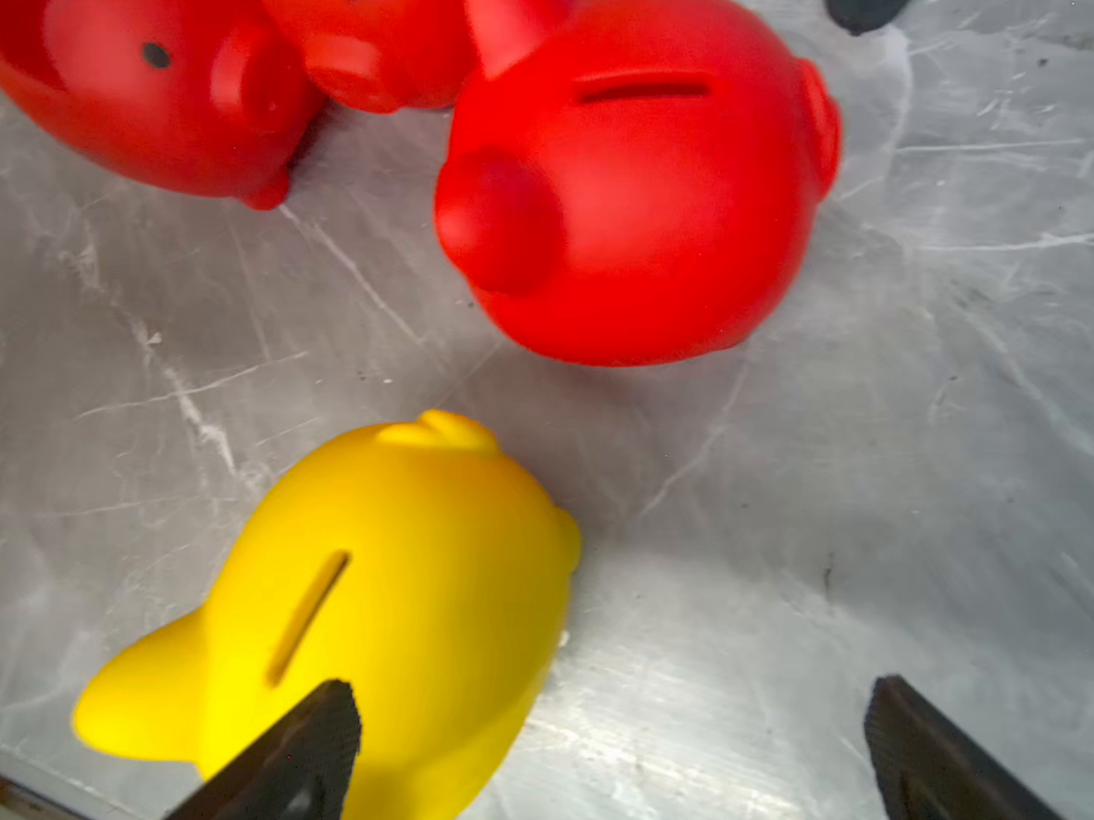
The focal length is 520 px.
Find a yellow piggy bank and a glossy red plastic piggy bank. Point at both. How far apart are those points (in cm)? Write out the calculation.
Yellow piggy bank: at (392, 582), depth ≈ 12.4 cm
Glossy red plastic piggy bank: at (372, 12), depth ≈ 17.8 cm
Difference in the image plane ≈ 16.7 cm
Depth difference = 17.8 − 12.4 = 5.4 cm
Distance = √(difference in the image plane² + depth difference²) = √(16.7² + 5.4²) = 17.6 cm
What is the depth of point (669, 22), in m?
0.126
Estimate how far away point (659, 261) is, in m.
0.131
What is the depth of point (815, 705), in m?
0.187
